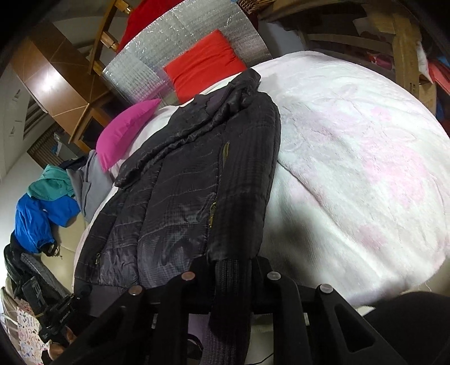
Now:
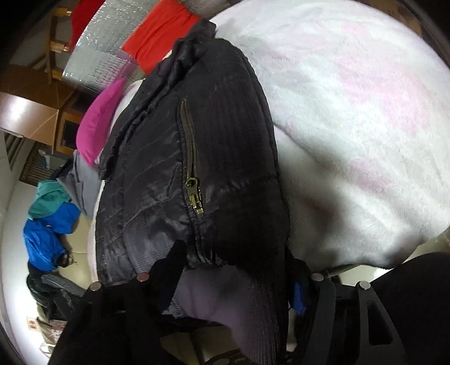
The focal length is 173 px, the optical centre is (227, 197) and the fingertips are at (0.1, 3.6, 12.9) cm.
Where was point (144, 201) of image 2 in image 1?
[172, 218]
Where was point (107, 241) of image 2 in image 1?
[113, 245]
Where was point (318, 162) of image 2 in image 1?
[337, 225]
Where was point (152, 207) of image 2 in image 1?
[179, 225]
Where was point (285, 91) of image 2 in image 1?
[320, 164]
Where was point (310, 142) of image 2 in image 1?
[334, 209]
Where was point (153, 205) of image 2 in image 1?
[181, 224]
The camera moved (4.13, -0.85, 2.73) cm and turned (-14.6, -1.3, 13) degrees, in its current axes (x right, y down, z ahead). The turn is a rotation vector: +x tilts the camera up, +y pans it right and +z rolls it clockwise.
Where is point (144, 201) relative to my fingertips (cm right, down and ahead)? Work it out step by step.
Match in image 1: (172, 218)
Lens distortion: too large to triangulate
Depth ~ 18.4 cm
Right of the camera ~ -9.6 cm
Down from the camera ~ 0.5 cm
Offset = (right, down, depth) - fingertips = (-9.6, 0.5, 18.4) - (0.1, 3.6, 12.9) = (-9.7, -3.1, 5.5) cm
Between the fingers? no
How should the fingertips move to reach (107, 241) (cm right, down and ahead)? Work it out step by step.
Match in image 1: (113, 245)
Lens distortion: too large to triangulate
Depth ~ 26.0 cm
Right of the camera ~ -22.5 cm
Down from the camera ~ 8.3 cm
Offset = (right, down, depth) - fingertips = (-22.5, 8.3, 26.0) - (0.1, 3.6, 12.9) = (-22.6, 4.7, 13.1) cm
Between the fingers? no
